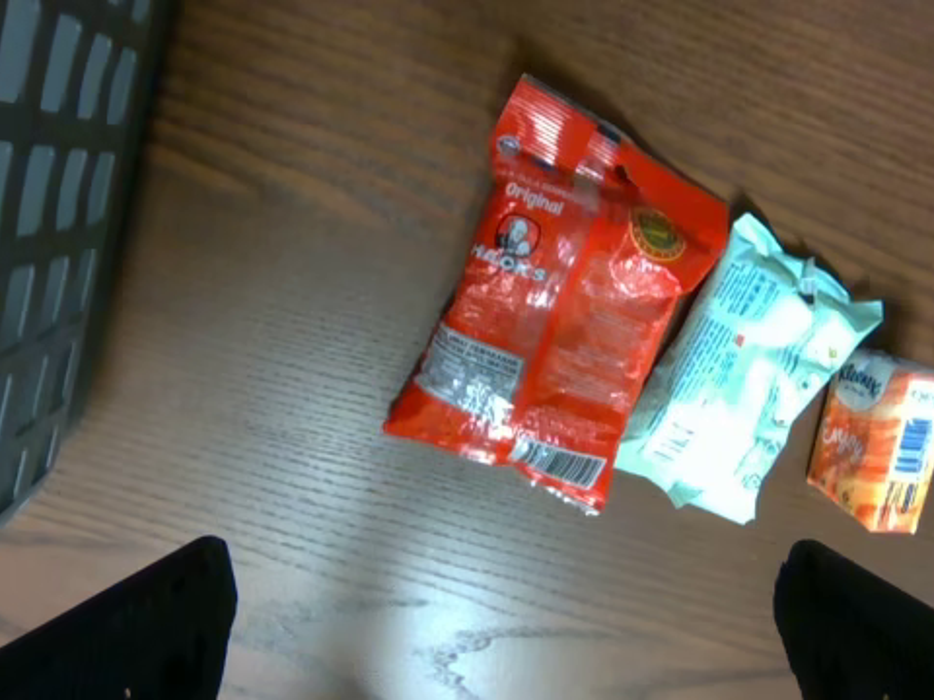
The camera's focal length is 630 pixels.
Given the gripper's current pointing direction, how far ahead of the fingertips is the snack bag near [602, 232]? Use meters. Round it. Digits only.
0.18
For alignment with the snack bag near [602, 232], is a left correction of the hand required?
No
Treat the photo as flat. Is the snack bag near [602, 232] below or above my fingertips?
Above
